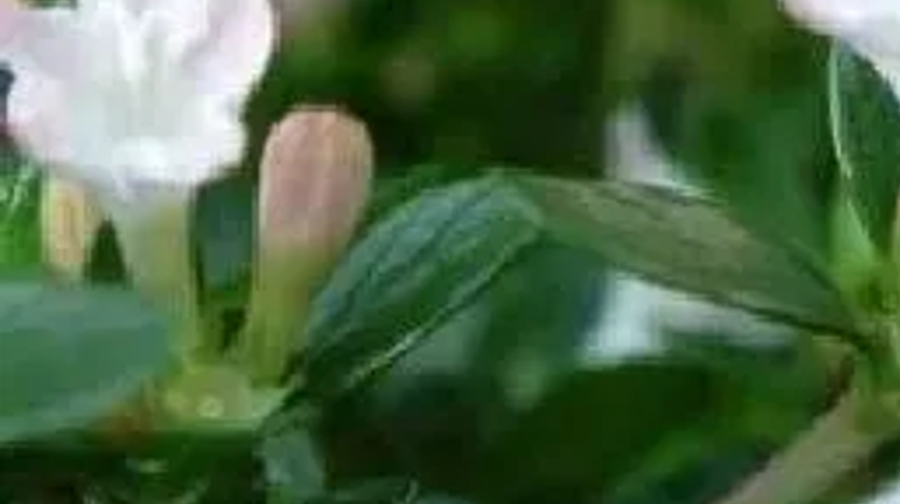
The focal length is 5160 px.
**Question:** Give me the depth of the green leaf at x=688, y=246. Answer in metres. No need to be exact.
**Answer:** around 0.14 m

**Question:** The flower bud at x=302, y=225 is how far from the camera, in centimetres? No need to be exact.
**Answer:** around 14 cm

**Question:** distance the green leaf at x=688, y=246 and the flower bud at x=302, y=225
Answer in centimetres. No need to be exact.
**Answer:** around 1 cm

